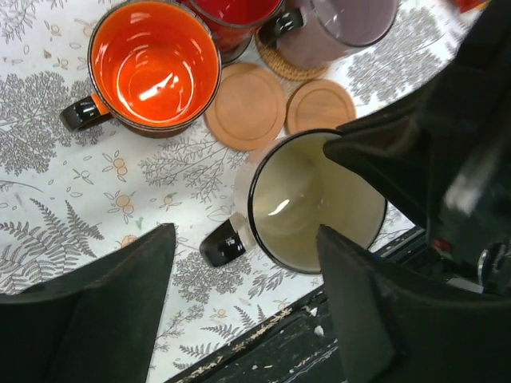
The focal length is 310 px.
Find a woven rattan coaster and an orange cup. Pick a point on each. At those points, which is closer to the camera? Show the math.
Woven rattan coaster: at (270, 56), depth ≈ 32.9 cm
Orange cup: at (155, 65), depth ≈ 28.5 cm
Depths: 28.5 < 32.9
Answer: orange cup
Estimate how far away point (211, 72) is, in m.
0.237
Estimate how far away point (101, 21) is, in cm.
19.9
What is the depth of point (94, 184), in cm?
29.4
